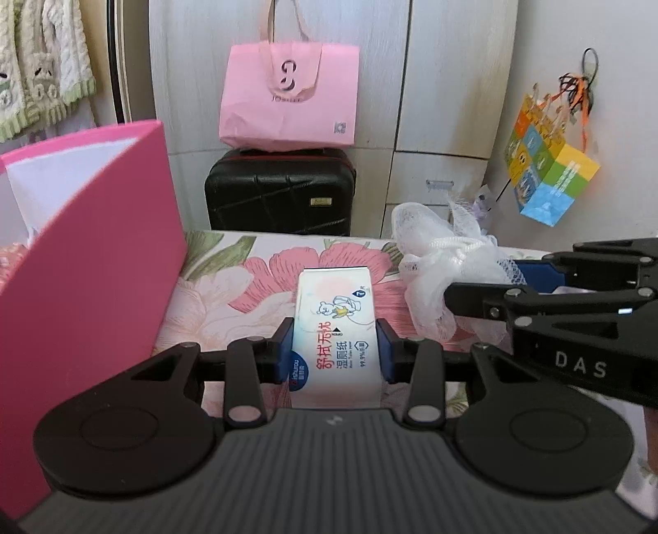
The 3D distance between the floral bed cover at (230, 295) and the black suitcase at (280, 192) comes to 49 cm.
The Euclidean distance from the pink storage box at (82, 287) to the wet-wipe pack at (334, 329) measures 12 cm.
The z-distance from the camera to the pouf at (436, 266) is 16 cm.
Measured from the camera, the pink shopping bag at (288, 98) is 62 cm away.
